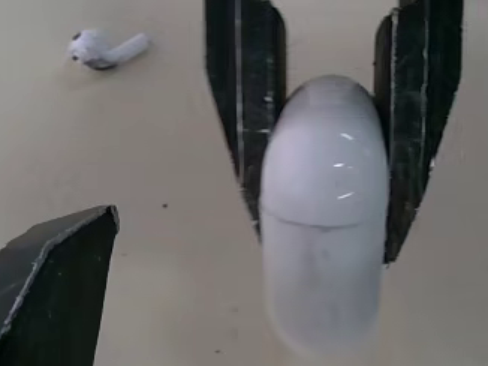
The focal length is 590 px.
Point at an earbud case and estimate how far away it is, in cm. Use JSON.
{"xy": [316, 224], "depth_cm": 9.0}
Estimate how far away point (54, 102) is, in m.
0.211
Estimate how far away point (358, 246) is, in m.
0.093
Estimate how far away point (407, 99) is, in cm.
11.1
